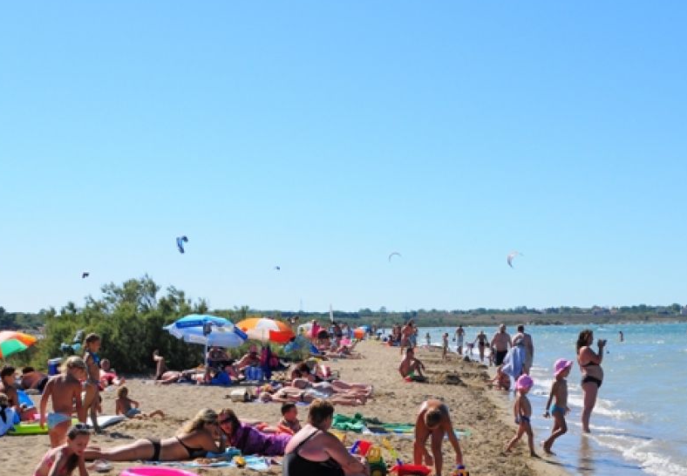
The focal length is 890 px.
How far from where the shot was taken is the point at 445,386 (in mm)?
20506

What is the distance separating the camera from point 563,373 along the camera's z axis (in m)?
11.4

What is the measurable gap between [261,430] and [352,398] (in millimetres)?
5865

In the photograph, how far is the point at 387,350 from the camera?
4251 centimetres

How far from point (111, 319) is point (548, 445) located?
13.5 m

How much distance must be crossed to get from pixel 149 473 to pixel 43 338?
17951 mm

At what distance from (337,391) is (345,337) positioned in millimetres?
27407

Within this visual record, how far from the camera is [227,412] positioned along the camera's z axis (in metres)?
9.31

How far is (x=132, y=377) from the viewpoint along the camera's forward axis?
67.7 feet

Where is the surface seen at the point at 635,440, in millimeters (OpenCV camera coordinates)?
(4358, 3025, 12790)

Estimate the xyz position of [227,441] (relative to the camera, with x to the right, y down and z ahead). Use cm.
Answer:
(-119, 210, 918)

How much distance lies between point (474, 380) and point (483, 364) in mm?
9256

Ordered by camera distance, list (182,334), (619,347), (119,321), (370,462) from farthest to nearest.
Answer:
1. (619,347)
2. (119,321)
3. (182,334)
4. (370,462)

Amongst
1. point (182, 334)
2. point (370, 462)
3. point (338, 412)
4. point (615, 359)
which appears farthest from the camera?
point (615, 359)

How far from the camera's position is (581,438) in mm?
12803

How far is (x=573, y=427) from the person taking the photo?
46.8 ft

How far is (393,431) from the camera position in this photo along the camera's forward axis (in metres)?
11.8

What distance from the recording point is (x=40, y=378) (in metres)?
14.5

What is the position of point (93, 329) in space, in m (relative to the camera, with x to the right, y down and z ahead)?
(-5.79, 2.18, 21.31)

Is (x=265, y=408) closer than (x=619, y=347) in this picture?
Yes

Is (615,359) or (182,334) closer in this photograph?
(182,334)

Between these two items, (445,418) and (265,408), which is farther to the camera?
(265,408)

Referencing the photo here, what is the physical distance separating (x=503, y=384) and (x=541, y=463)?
11002 mm
